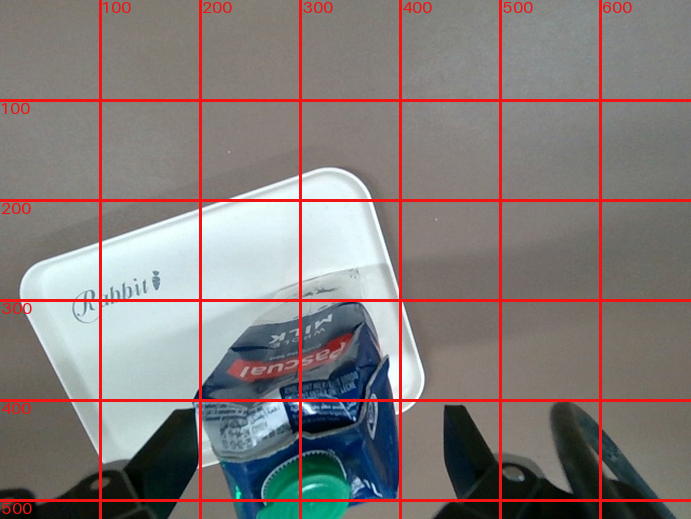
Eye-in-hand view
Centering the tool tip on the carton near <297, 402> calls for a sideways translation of 0.007 m to the left.
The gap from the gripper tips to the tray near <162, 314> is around 0.240 m.
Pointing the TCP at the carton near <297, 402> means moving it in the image up.
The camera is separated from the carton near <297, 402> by 0.149 m.
